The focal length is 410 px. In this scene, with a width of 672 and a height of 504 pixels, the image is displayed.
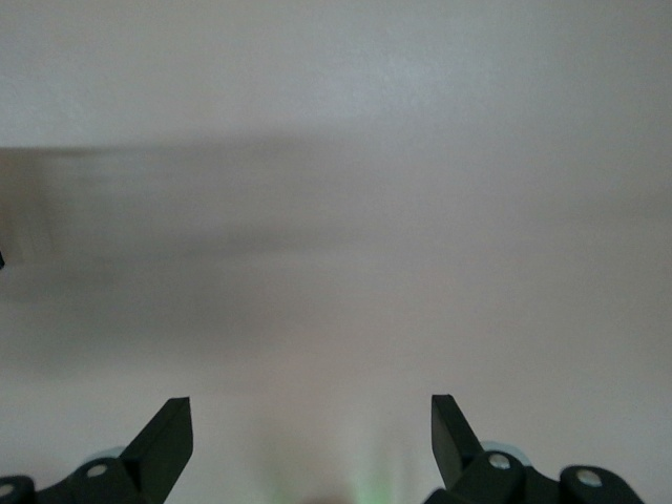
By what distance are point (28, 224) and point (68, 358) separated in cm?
20.6

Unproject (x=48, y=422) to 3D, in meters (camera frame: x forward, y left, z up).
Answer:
(0.631, 0.455, -0.265)

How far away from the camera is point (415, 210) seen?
53.5 centimetres

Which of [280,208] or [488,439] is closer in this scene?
[280,208]

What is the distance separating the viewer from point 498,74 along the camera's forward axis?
1.581 feet

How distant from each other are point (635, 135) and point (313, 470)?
0.69 m

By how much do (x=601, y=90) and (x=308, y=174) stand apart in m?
0.37

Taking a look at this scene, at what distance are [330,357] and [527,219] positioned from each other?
339 millimetres

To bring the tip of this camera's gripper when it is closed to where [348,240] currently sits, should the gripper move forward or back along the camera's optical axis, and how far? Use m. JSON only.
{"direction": "forward", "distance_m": 0.382}

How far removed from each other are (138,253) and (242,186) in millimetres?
172

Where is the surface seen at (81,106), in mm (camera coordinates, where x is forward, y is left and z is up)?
(479, 307, 175)

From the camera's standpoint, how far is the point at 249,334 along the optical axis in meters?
0.59

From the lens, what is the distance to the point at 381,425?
65.3cm

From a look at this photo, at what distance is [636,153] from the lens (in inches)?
20.38

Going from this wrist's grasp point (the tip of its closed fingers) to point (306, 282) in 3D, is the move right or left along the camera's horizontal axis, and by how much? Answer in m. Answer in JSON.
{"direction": "left", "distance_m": 0.034}

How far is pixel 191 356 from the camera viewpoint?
0.60 m

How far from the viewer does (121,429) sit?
64.1 centimetres

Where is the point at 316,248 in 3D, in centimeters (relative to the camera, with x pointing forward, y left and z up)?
(54.8, 3.0, 0.7)

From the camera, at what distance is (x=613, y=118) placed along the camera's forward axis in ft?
1.65

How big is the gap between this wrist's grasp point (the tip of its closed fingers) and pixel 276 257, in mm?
398

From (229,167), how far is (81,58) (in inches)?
7.97

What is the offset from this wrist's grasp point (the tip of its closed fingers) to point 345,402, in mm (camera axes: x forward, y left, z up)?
(472, -22, -174)

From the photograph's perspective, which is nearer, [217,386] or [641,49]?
[641,49]

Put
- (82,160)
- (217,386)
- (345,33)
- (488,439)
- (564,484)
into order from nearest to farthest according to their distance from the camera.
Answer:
(564,484) → (345,33) → (82,160) → (217,386) → (488,439)

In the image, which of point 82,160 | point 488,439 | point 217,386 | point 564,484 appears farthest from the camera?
point 488,439

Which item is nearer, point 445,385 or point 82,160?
point 82,160

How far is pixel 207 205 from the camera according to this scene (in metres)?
0.53
